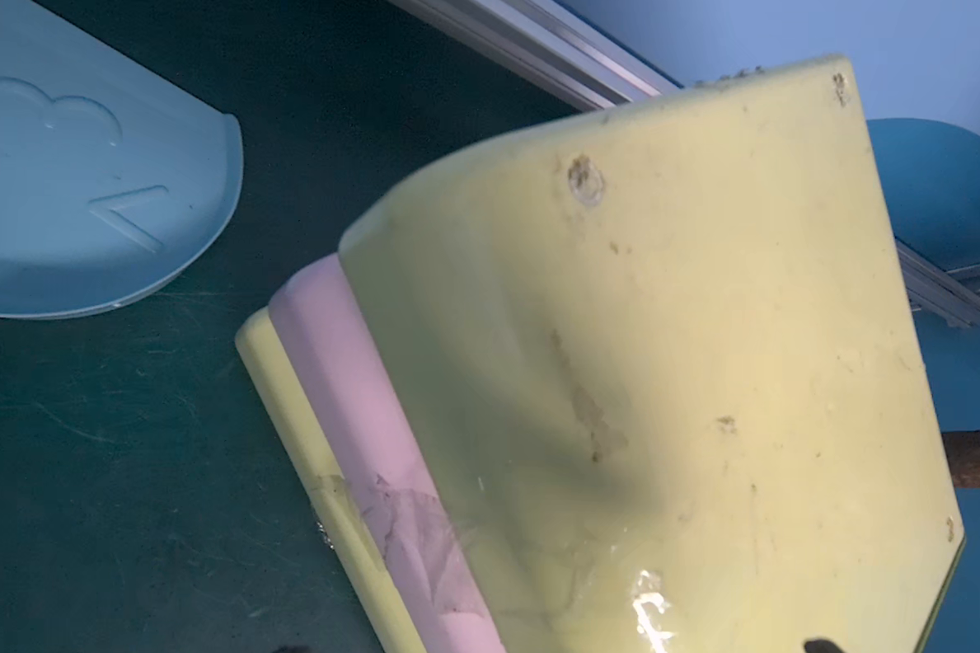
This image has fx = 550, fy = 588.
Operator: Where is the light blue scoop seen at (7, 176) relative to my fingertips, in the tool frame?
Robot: left by 228 millimetres, then up by 33 millimetres, then forward by 163 millimetres
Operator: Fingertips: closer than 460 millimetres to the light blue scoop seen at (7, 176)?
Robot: yes
